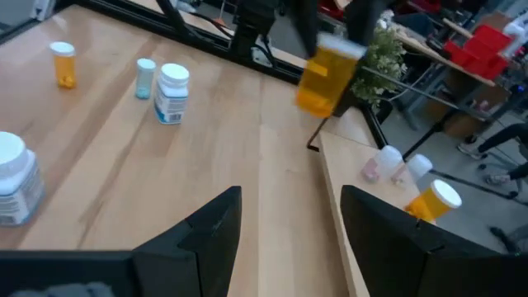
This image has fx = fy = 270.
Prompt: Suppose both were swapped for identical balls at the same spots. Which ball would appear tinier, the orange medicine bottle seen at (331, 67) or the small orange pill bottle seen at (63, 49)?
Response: the small orange pill bottle

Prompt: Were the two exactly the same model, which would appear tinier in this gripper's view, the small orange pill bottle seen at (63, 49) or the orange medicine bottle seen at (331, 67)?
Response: the small orange pill bottle

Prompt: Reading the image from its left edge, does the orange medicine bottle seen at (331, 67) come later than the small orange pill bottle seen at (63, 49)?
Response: yes

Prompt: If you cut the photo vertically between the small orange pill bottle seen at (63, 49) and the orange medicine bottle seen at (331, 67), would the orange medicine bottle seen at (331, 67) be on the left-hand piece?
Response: no

